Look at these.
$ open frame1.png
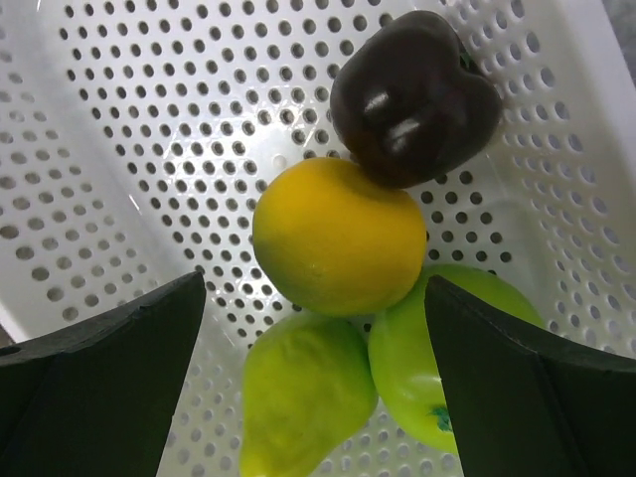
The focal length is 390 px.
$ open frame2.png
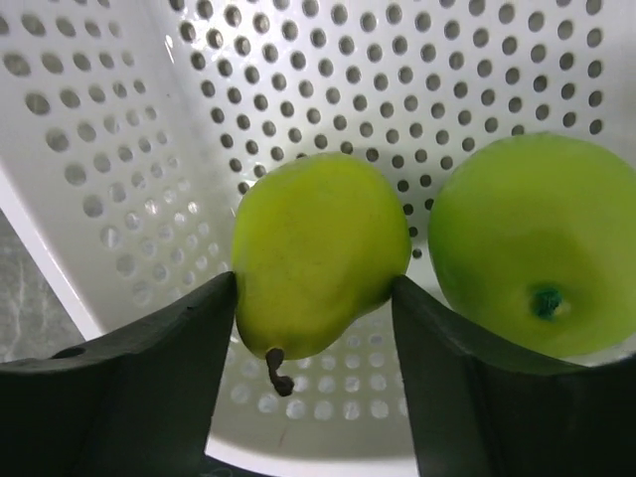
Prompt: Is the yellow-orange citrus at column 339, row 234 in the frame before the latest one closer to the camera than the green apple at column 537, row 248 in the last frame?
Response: no

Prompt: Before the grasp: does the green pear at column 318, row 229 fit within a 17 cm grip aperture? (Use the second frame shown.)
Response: yes

